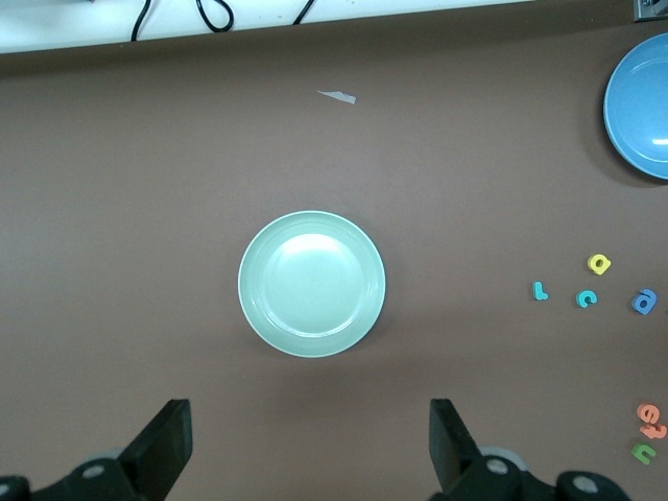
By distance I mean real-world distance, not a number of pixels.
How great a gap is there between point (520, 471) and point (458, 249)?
1.578 feet

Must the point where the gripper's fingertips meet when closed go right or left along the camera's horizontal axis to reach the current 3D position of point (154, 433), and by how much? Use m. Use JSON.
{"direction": "left", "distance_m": 0.046}

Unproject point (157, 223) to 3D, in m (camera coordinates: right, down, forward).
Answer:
(-0.255, -0.044, 0.571)

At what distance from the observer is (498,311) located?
565mm

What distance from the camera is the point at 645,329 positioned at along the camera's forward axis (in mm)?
562

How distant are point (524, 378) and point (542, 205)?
24.4 cm

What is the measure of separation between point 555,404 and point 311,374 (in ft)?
1.138

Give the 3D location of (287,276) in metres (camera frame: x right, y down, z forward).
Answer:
(-0.069, 0.029, 0.564)

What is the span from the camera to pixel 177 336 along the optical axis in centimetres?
57.3

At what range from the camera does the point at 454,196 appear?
1.850ft

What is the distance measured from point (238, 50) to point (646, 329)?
695mm

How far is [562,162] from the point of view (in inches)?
22.07

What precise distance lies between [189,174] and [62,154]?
0.187 metres

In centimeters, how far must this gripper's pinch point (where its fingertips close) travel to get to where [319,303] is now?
39.9

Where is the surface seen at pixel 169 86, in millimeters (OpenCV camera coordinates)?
(-237, -239, 569)

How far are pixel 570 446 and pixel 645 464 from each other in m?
0.106

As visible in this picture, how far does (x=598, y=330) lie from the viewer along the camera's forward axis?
56.3 centimetres

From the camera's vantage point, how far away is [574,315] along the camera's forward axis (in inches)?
22.17

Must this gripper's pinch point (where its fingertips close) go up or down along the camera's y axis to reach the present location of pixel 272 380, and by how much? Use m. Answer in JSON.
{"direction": "down", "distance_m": 0.115}

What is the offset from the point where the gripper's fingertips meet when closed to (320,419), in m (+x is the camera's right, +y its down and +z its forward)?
(-0.013, 0.170, 0.407)

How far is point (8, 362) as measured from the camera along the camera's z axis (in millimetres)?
578

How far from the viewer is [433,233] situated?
0.565m
